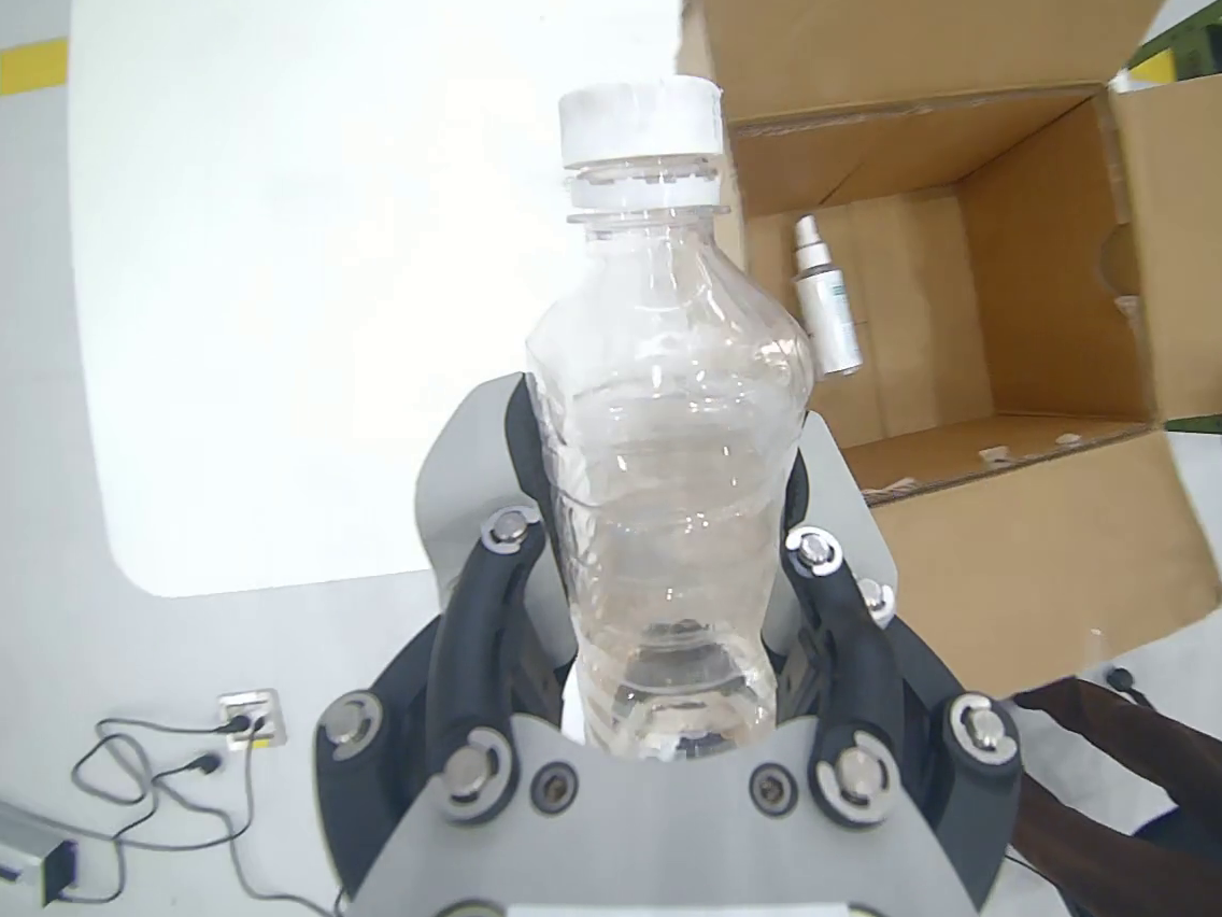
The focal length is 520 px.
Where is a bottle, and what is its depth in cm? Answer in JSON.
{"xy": [669, 375], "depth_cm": 9.2}
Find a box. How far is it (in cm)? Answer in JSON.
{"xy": [1061, 261], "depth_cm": 37.6}
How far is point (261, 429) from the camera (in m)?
0.407
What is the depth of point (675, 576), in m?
0.108
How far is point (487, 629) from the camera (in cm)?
7.6
